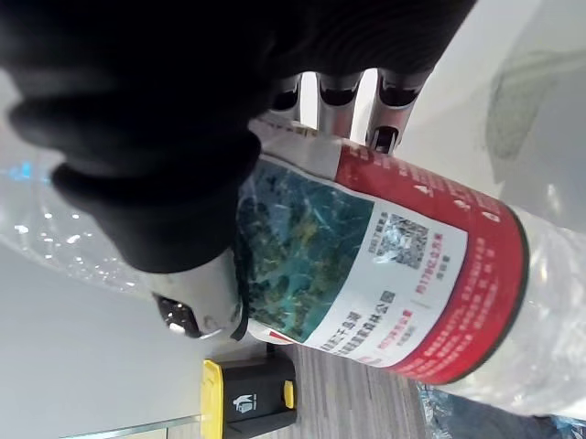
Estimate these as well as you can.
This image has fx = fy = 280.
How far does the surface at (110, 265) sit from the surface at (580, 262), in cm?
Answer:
The surface at (580, 262) and the surface at (110, 265) sit about 14.9 centimetres from each other.
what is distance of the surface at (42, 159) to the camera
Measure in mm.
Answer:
Seen from the camera, the surface at (42, 159) lies at a depth of 87 millimetres.
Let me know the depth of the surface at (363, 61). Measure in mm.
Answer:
In camera coordinates, the surface at (363, 61) has a depth of 59 millimetres.
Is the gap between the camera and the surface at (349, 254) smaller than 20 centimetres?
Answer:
yes
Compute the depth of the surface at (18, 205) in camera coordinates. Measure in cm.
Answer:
The depth of the surface at (18, 205) is 9.5 centimetres.
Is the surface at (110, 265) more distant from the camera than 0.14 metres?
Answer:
no
